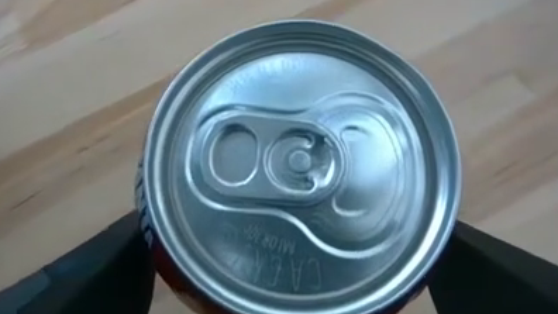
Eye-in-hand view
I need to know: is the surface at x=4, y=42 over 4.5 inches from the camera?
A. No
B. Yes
B.
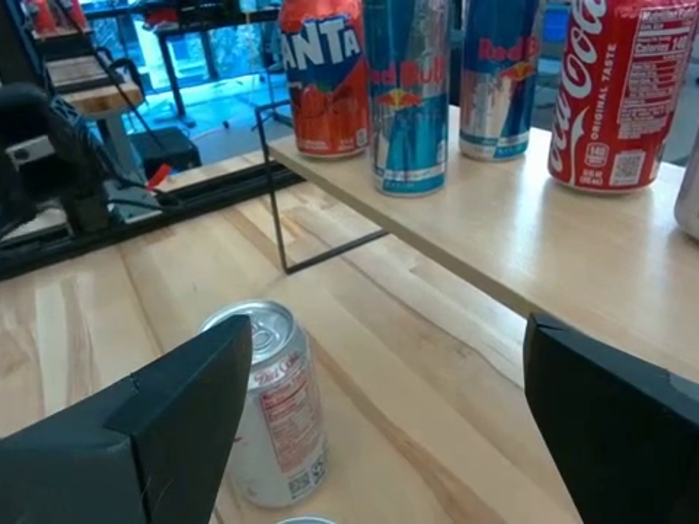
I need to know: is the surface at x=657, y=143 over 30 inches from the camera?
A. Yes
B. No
B.
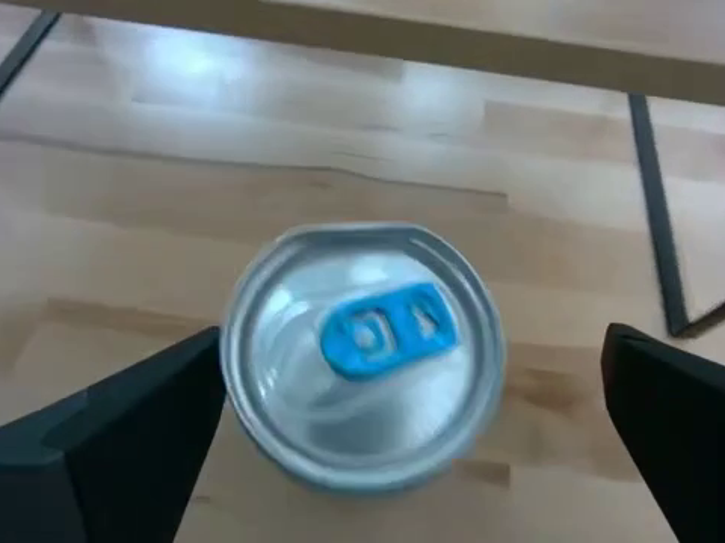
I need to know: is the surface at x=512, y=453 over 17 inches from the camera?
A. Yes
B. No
B.
